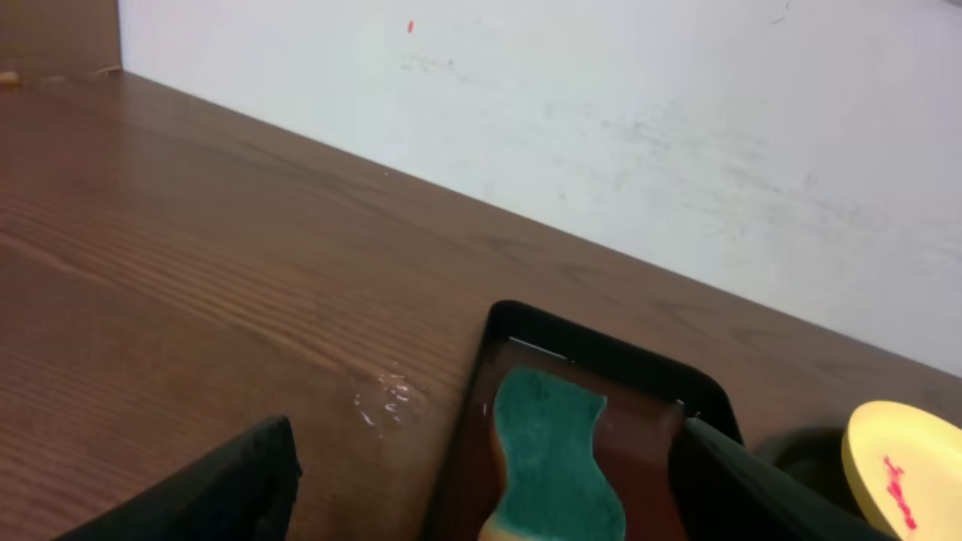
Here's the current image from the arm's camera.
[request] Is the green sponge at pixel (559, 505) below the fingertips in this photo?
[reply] Yes.
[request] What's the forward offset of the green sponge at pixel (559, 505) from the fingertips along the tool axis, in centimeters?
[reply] About 10.0 cm along the axis.
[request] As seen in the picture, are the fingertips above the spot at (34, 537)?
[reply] Yes.
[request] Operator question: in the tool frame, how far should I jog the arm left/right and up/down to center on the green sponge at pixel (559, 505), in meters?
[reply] Go 0.039 m right and 0.145 m down.
